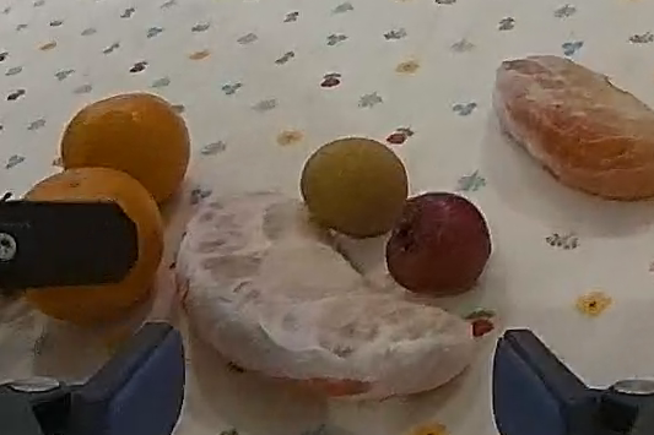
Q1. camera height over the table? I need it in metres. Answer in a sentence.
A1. The camera is 0.149 m above the table.

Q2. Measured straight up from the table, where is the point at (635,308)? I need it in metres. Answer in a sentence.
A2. The point at (635,308) is 0.000 m above the table.

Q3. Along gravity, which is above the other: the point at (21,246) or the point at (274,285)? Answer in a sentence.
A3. The one that's higher is the point at (21,246).

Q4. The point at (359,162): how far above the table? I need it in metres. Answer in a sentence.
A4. Relative to the table, the height of the point at (359,162) is 0.019 m.

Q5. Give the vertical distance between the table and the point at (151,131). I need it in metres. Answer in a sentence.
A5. Measured up from the table, the point at (151,131) is at 0.025 m.

